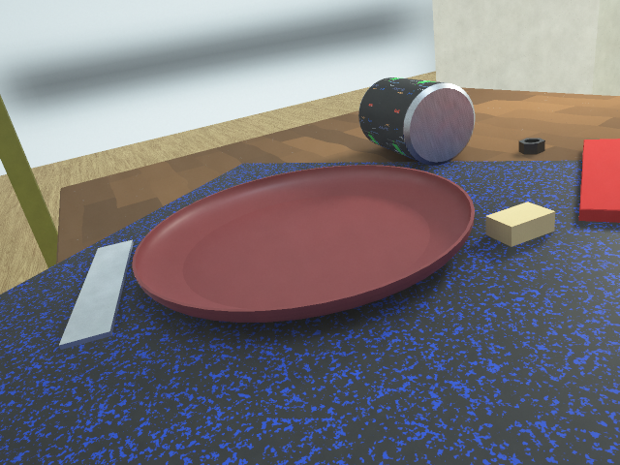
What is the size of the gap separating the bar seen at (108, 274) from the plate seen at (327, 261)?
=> About 2 cm
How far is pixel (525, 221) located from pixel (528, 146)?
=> About 18 cm
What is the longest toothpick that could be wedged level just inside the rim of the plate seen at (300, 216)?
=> About 22 cm
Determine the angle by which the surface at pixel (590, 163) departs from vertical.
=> About 90°
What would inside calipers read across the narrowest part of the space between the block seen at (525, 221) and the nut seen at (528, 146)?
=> About 15 cm
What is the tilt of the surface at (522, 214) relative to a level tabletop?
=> About 0°
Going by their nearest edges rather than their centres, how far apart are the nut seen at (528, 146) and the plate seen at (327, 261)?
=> About 13 cm
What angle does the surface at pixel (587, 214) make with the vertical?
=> About 2°
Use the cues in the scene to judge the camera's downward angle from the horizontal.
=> About 24°
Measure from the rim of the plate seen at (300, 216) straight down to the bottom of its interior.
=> About 2 cm
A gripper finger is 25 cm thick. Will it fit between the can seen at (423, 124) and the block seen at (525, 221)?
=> No
